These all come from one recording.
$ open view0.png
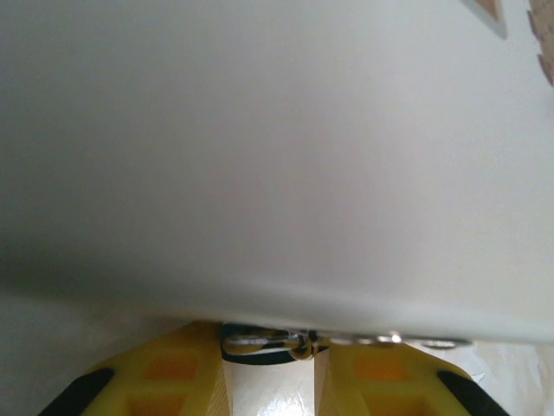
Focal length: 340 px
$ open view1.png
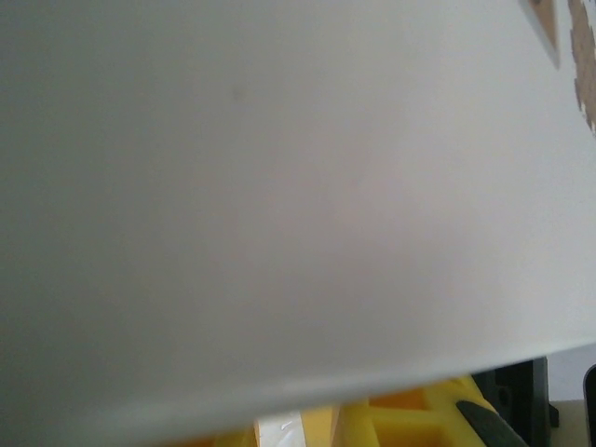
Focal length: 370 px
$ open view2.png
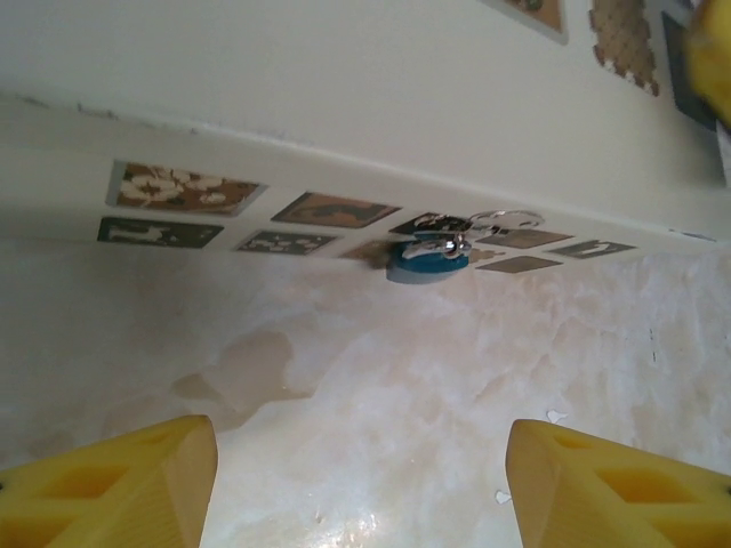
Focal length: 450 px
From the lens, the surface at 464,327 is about 20.0 centimeters away.
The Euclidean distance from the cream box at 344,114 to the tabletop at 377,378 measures 11.6 centimeters.
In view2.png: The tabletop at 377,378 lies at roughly 17.1 centimeters from the camera.
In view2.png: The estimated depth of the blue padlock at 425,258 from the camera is 14.9 centimeters.
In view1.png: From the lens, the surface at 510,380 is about 14.5 centimeters away.
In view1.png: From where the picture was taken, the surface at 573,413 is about 13.3 centimeters away.
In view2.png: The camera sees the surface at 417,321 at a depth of 18.7 centimeters.
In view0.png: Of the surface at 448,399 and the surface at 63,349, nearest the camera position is the surface at 448,399.
